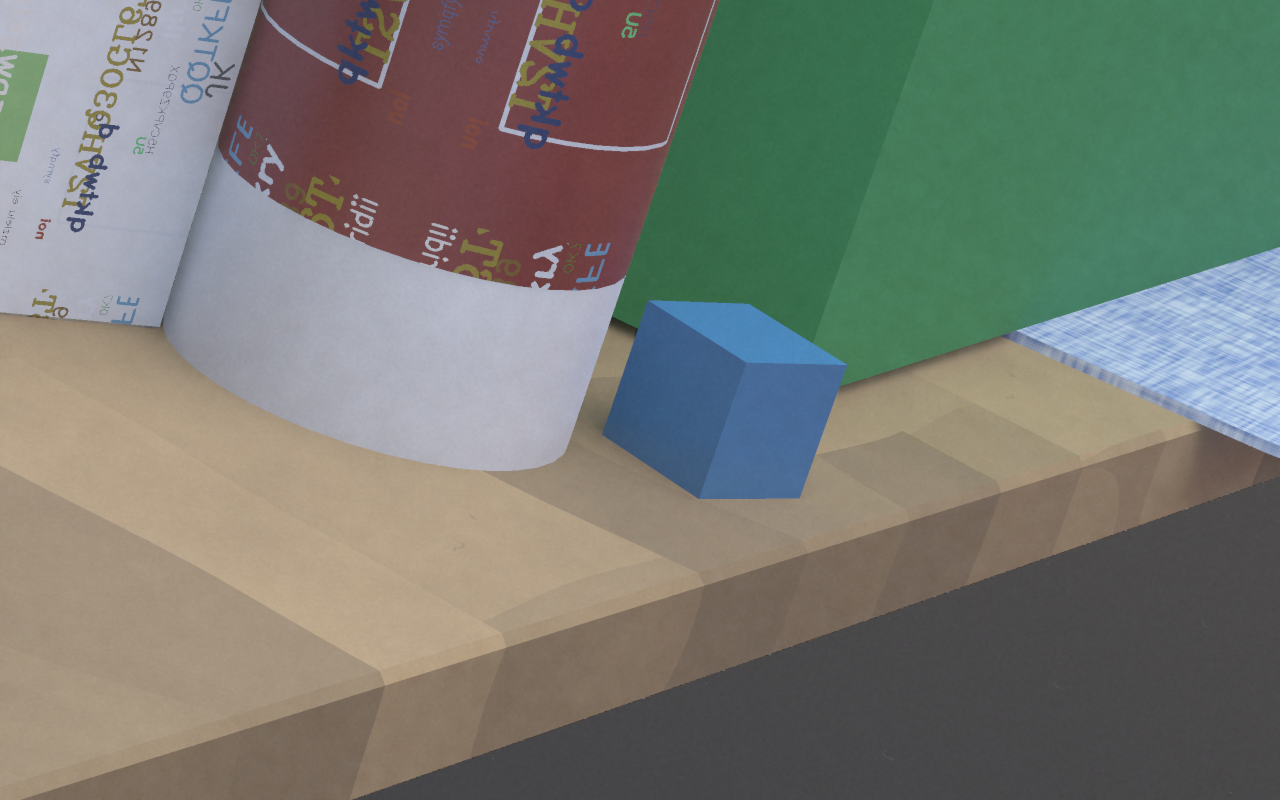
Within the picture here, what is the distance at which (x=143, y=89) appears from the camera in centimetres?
95.5

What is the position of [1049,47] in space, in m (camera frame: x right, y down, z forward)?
(0.096, -0.082, 1.122)

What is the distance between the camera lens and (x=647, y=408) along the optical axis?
1.00m

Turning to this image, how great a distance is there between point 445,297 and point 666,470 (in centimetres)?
7.7

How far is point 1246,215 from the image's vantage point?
1.33 m

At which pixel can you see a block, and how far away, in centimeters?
[723,400], 98.9 centimeters

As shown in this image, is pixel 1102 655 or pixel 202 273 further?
pixel 1102 655

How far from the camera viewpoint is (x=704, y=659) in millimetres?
966

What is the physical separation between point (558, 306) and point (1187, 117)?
0.33 metres

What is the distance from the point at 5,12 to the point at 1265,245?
20.53 inches

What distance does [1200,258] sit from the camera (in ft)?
4.28

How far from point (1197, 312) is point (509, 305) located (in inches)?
14.13

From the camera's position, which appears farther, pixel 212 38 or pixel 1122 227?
pixel 1122 227

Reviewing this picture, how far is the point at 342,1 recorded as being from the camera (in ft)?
3.08

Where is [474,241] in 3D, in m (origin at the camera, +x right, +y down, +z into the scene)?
(-0.032, -0.031, 0.943)

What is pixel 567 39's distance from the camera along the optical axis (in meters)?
0.93

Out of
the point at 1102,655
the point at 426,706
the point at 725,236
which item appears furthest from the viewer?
the point at 1102,655

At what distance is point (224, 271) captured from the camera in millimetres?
962
